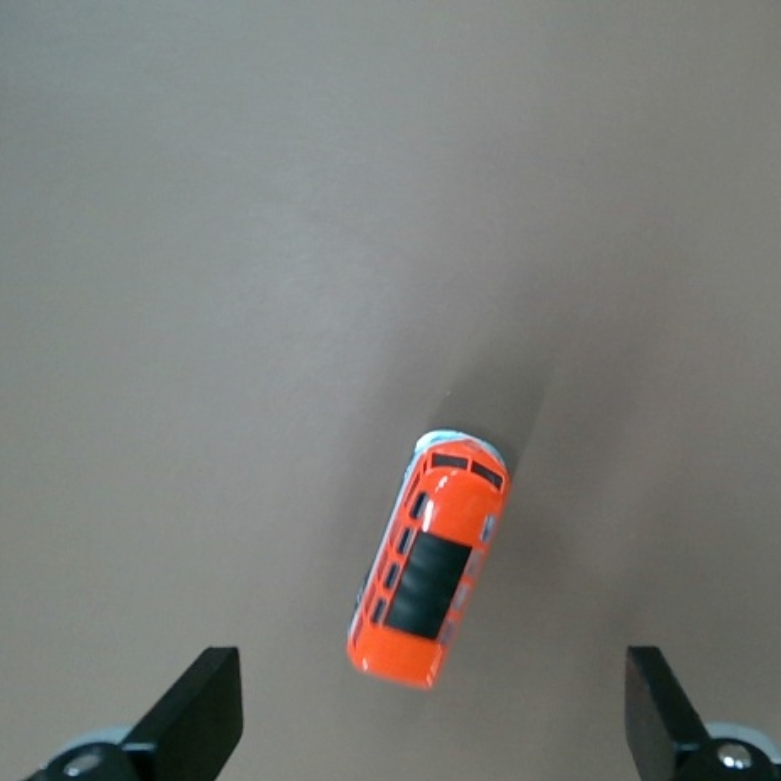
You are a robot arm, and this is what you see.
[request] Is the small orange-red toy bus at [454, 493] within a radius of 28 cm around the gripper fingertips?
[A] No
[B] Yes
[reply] B
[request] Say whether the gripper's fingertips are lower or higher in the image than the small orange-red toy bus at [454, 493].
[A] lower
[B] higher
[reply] A
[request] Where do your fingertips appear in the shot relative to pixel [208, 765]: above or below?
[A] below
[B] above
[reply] B
